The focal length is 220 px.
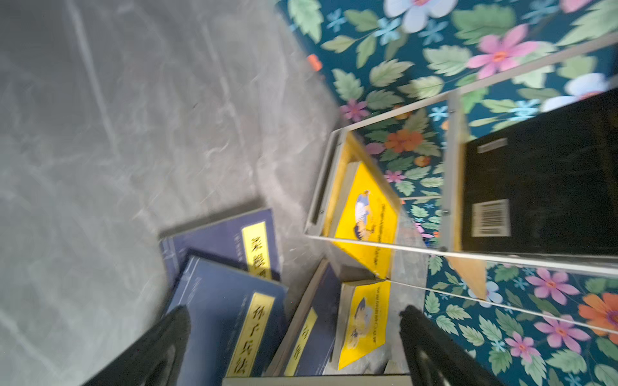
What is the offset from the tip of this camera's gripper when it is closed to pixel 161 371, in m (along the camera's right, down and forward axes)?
(-0.048, 0.009, -0.016)

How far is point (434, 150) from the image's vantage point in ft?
1.672

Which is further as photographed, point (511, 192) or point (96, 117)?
point (511, 192)

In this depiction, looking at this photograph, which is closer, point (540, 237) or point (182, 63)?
point (540, 237)

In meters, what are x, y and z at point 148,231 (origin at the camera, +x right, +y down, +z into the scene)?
(-0.146, 0.033, 0.213)

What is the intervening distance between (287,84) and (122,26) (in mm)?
210

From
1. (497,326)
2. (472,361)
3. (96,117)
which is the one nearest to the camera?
(472,361)

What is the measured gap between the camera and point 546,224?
193mm

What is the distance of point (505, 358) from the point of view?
654mm

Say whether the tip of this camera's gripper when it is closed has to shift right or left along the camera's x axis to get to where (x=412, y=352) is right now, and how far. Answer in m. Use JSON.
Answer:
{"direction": "right", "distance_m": 0.047}

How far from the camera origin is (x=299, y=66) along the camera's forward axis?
375 mm

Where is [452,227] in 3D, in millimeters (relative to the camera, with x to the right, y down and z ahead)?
(158, 30, 218)

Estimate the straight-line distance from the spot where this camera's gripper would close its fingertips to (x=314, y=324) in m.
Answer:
0.303

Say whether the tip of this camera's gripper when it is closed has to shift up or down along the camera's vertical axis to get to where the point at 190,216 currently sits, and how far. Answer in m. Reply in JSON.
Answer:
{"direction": "up", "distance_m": 0.029}

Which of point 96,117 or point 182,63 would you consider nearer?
point 96,117

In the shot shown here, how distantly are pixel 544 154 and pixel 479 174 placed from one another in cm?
5.4

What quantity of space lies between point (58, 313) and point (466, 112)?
24.17 inches

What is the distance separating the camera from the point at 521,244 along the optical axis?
0.657 ft

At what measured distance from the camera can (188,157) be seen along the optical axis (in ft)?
0.791

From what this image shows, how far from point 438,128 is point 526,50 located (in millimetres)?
162

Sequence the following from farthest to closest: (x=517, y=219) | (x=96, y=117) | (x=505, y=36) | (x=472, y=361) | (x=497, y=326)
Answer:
(x=497, y=326) → (x=505, y=36) → (x=517, y=219) → (x=96, y=117) → (x=472, y=361)

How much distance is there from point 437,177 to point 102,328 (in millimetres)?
689

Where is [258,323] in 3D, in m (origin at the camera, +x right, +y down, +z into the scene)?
(-0.046, 0.147, 0.264)

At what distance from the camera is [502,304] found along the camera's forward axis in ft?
2.337

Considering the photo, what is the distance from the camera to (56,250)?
0.170 m

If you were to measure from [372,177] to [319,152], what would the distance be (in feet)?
0.374

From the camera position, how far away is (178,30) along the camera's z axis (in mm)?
239
